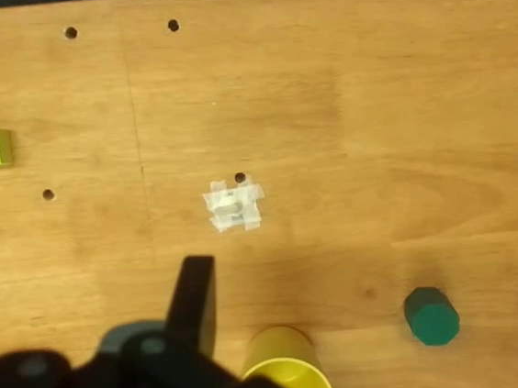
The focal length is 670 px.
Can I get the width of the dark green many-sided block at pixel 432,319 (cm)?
Around 3.9 cm.

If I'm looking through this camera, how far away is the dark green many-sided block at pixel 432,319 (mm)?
Around 547 mm.

